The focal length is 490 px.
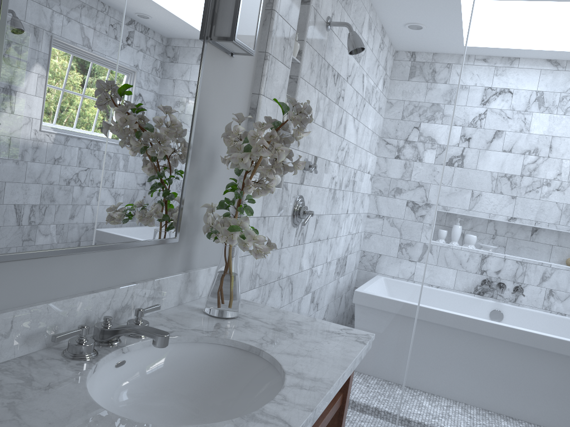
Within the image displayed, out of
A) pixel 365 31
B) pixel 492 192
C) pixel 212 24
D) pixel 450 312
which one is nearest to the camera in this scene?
pixel 212 24

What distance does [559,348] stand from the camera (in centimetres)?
422

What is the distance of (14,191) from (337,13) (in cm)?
558

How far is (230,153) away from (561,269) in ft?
15.8

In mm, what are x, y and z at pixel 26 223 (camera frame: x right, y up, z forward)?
(-538, -20, 1027)

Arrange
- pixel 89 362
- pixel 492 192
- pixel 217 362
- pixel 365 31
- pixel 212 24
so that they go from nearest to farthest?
pixel 89 362 < pixel 217 362 < pixel 212 24 < pixel 492 192 < pixel 365 31

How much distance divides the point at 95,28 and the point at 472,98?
5.93 meters

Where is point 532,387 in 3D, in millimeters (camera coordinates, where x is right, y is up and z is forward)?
(2102, -1478, 4193)

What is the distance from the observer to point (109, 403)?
3.79 ft

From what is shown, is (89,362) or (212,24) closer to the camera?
(89,362)

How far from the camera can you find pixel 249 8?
5.28 ft

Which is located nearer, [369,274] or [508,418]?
[508,418]

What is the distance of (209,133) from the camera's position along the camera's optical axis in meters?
1.69

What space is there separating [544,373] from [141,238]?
4.05m

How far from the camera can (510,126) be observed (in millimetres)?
5931

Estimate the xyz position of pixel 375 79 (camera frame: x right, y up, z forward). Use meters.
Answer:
(1.17, 1.74, 6.38)

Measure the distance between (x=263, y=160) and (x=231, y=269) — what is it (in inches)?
14.5

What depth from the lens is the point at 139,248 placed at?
4.71ft

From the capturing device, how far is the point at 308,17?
5.72 meters

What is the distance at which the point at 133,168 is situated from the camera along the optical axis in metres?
1.31

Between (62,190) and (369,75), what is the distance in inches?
223

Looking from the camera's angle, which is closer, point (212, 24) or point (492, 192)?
point (212, 24)

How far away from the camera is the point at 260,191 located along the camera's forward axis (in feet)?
5.17
